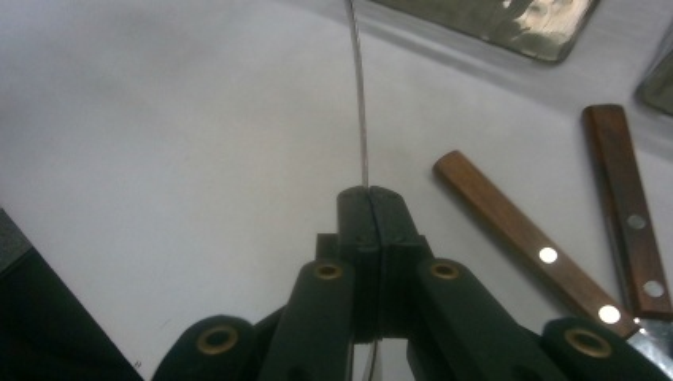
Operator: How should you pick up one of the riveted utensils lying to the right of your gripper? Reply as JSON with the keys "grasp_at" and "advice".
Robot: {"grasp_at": "the handle", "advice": "Close your fingers across its narrow sides and lift gently, keeping clear of the other utensil."}
Operator: How far is the spot at pixel (254, 116) from where the picture was taken?
Robot: 20.4 cm
Operator: Give me the depth of the spot at pixel (121, 51).
Robot: 24.7 cm
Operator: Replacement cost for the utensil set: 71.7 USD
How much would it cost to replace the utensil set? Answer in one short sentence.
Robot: Replacing the utensil set would cost 71.7 USD.
Operator: How far does the camera sit from the point at (361, 102)?
Robot: 19.7 cm
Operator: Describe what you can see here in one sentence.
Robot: A dark gripper is closed around a thin, straight strip over a white surface, with two wooden-handled utensils to the right and shiny, rounded-corner objects at the upper right.
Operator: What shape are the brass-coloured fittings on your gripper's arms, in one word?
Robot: Round
